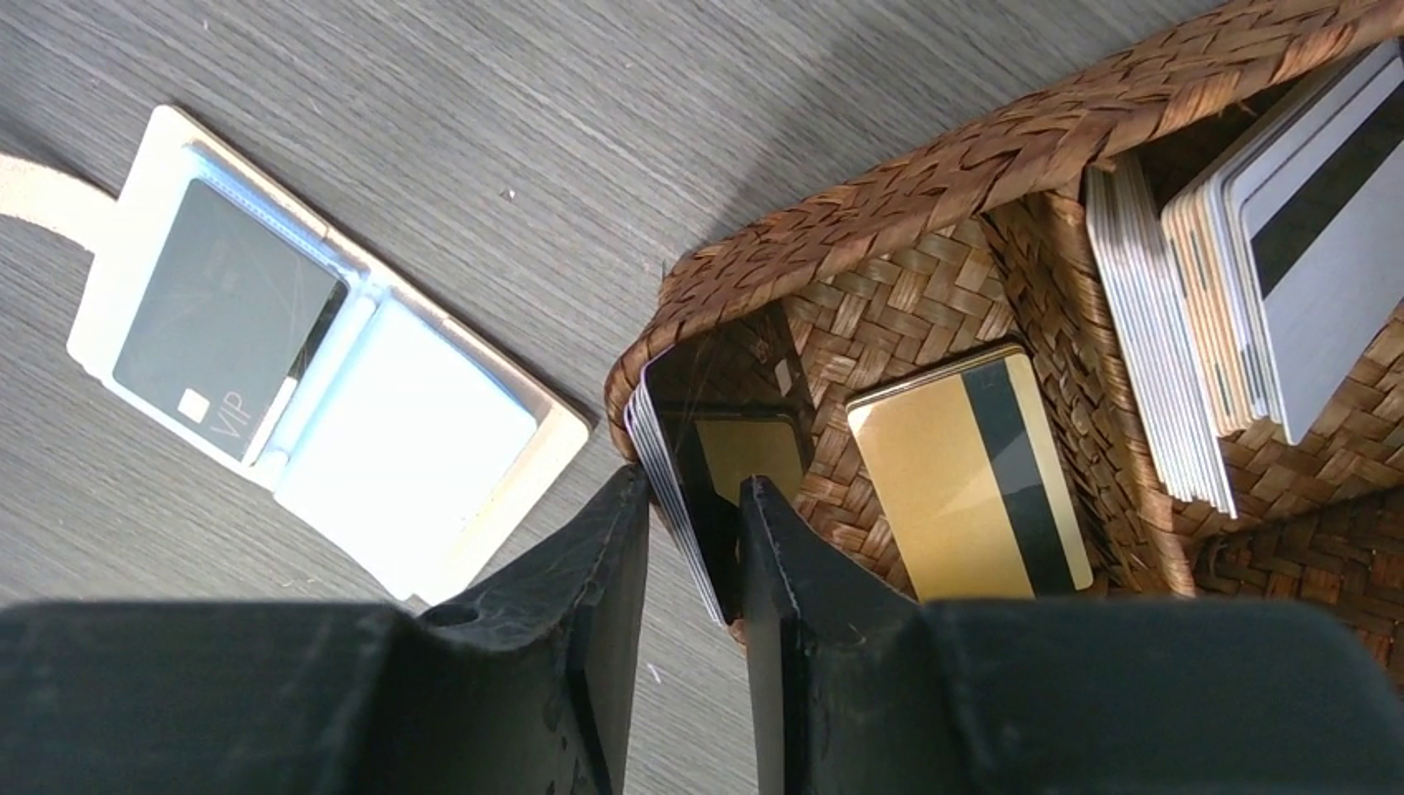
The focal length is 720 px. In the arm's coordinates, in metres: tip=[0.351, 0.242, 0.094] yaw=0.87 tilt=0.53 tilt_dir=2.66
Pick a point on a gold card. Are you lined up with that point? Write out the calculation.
Gold card: at (969, 472)
Where the gripper would land: (691, 480)
Offset right in the picture ≈ 0.075 m
Offset up in the picture ≈ -0.028 m
Picture right, in the arm's axes = (cos(yaw), sin(yaw)) = (cos(0.87), sin(0.87)) = (0.645, 0.764)
Picture up, in the arm's axes = (-sin(yaw), cos(yaw)) = (-0.764, 0.645)
Move = offset right × picture right + offset up × picture up = 0.075 × (0.645, 0.764) + (-0.028) × (-0.764, 0.645) = (0.070, 0.039) m
Target = tip + move = (0.351, 0.242) + (0.070, 0.039) = (0.421, 0.281) m
Length of the move = √(0.070² + 0.039²) = 0.080 m
Lined up (within 0.02 m)? 0.080 ≥ 0.02, so no
